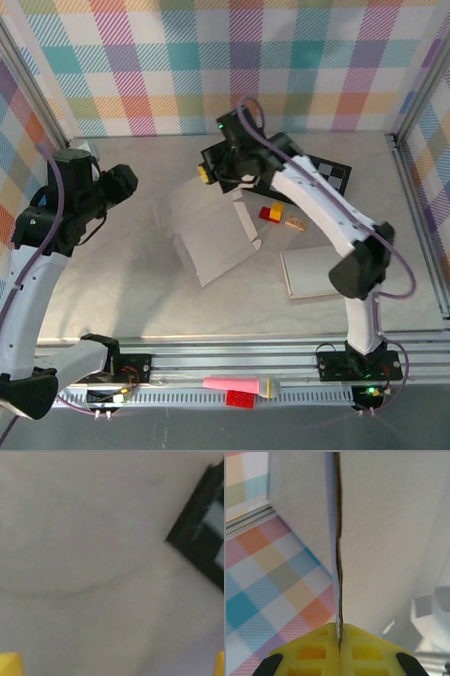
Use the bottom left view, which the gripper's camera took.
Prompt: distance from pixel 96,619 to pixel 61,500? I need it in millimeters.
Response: I get 147 millimeters.

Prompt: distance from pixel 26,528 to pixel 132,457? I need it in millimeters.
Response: I get 196 millimeters.

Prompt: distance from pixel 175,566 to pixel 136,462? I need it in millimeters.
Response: I get 155 millimeters.

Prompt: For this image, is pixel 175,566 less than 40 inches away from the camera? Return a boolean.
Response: true

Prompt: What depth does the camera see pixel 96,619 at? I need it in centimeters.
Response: Approximately 46.8 centimeters.

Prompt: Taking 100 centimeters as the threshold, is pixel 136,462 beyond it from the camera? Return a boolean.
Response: false

